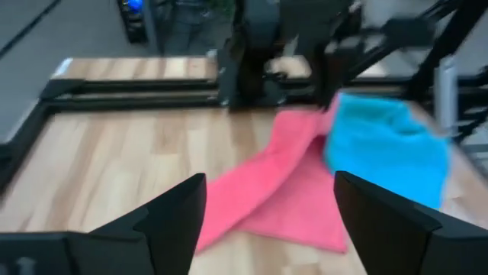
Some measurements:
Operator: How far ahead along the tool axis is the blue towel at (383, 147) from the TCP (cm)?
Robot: About 27.1 cm
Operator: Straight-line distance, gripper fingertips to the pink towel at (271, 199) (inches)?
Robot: About 10.0 in
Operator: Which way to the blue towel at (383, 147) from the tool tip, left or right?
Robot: Right
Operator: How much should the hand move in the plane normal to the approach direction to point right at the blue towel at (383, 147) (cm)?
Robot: 21.0 cm to the right, 9.0 cm down
